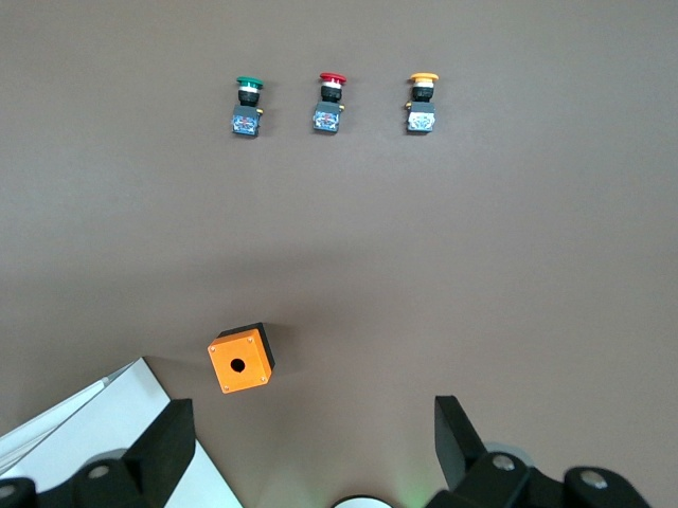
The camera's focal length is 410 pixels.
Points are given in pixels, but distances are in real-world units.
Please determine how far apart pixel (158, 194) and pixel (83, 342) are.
28.5 cm
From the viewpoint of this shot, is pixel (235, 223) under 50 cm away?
no
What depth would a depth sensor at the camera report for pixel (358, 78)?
58.9 cm
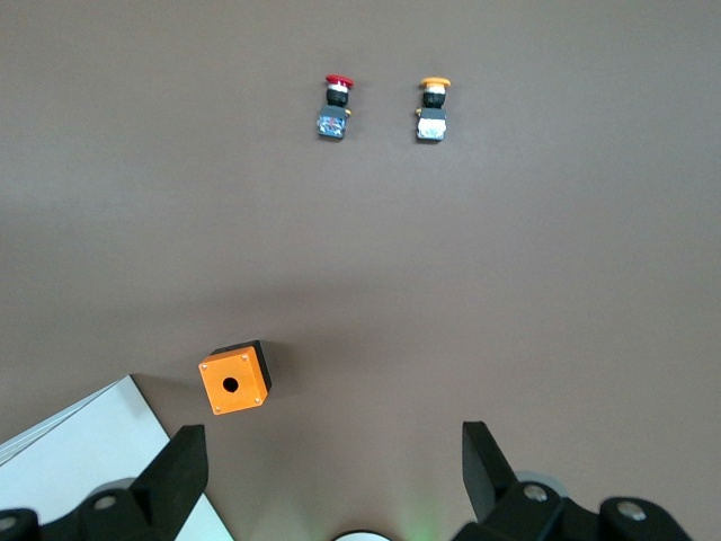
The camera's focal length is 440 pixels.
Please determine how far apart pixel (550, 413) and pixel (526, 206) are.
31.5 cm
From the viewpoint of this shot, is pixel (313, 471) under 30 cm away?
no
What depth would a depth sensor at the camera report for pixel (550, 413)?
66.1 cm
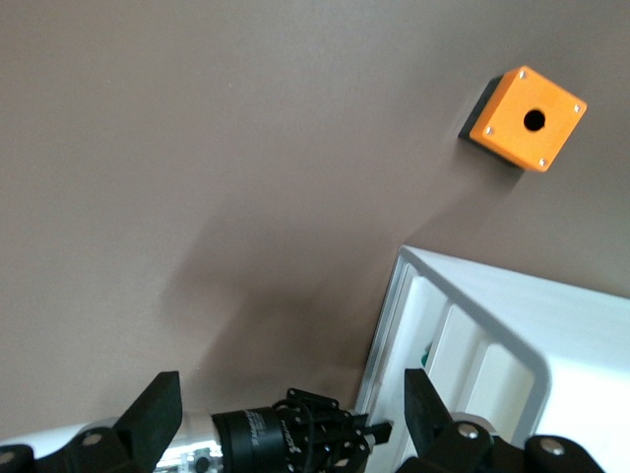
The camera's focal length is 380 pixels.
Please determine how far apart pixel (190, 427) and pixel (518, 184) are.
41.6 cm
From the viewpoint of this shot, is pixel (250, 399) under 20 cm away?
no
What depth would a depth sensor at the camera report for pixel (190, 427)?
27.8 cm
